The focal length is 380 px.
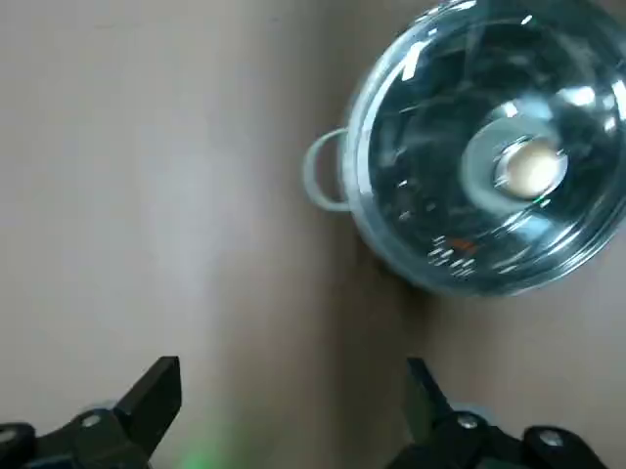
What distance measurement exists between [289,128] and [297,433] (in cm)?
42.3

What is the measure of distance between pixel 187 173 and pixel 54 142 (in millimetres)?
163

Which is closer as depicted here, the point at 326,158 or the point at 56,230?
the point at 326,158

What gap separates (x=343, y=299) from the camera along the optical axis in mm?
485

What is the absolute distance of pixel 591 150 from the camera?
33.9cm

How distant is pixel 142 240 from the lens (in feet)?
1.563

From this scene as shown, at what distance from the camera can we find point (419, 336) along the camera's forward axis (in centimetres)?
49.5

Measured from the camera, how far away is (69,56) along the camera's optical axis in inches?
16.50

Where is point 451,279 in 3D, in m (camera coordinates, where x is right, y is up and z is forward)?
(0.117, -0.034, 0.325)

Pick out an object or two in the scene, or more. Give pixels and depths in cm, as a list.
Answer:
- pale knob (530, 169): 24.5 cm
- lid (489, 147): 26.2 cm

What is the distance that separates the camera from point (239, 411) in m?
0.541

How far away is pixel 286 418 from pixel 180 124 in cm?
41.8

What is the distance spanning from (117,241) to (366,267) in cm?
31.5

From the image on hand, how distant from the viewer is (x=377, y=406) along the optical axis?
0.528m

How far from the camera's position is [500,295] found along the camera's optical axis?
33.6 cm

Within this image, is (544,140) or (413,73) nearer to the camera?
(544,140)

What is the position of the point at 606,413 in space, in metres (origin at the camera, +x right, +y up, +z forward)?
(0.399, -0.238, 0.514)

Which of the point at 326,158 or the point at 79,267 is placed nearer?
the point at 326,158
